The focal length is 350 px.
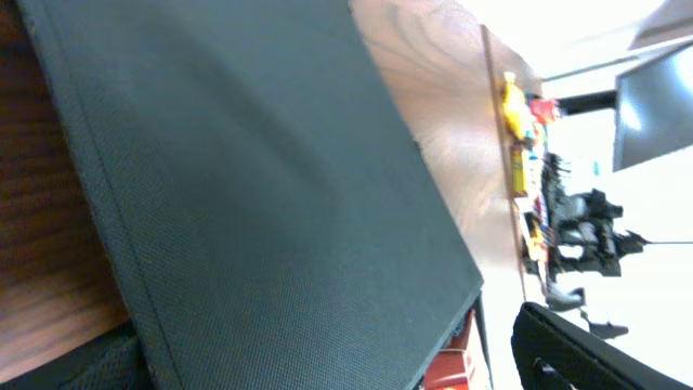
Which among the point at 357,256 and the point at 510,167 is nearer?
the point at 357,256

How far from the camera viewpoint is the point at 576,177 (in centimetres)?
161.2

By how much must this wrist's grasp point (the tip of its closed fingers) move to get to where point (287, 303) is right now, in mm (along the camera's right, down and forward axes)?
(-20, 4, 26)

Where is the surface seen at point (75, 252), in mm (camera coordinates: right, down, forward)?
(-94, 20, 120)

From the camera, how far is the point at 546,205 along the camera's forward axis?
1194 mm

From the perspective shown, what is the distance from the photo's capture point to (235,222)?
121 millimetres

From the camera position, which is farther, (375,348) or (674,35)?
(674,35)

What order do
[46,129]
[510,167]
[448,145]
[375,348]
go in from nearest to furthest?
[46,129] → [375,348] → [448,145] → [510,167]

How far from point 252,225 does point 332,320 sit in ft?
0.15

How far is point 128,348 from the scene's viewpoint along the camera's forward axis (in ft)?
0.23

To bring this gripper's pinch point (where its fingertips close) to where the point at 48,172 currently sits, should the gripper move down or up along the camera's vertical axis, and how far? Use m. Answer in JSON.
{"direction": "up", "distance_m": 0.041}

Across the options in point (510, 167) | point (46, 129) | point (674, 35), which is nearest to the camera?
point (46, 129)

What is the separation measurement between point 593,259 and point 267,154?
1.32 m

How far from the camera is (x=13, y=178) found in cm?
10.8

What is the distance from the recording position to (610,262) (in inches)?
43.93

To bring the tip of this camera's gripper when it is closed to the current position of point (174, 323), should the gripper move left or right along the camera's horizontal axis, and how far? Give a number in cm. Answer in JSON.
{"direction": "left", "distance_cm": 4.3}

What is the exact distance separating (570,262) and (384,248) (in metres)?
1.29

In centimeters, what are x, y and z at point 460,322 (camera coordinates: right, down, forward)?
(6.6, 7.5, 20.6)

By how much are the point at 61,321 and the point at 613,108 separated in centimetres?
147.0

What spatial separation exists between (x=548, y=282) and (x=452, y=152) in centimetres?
97.8

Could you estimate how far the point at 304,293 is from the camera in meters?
0.13

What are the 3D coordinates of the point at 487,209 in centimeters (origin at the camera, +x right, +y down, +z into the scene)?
(24.4, 2.6, 61.7)

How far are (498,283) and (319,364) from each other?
60.0 centimetres

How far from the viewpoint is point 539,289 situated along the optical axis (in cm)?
102.0

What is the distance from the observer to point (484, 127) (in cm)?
65.8

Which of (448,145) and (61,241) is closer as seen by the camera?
(61,241)

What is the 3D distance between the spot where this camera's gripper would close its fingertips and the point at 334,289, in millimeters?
45
